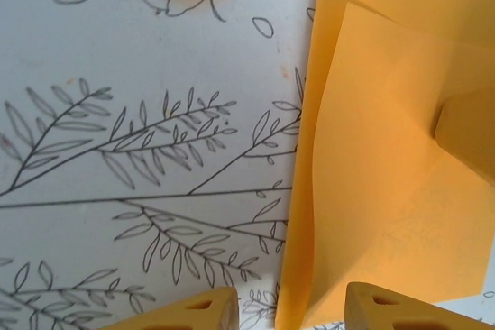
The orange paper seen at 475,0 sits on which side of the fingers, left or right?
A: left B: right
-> B
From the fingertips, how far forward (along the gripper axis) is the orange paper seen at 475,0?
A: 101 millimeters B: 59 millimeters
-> B
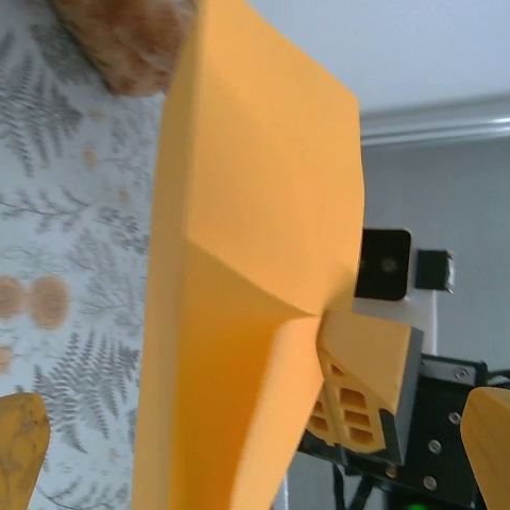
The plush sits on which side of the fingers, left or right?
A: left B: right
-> A
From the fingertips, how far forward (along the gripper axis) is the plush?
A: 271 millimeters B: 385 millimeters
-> A
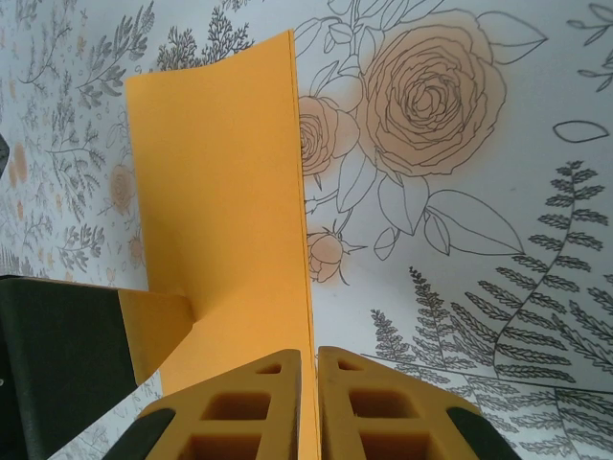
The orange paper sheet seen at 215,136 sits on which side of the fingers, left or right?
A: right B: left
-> B
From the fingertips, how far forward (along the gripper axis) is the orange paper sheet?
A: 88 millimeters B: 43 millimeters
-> A
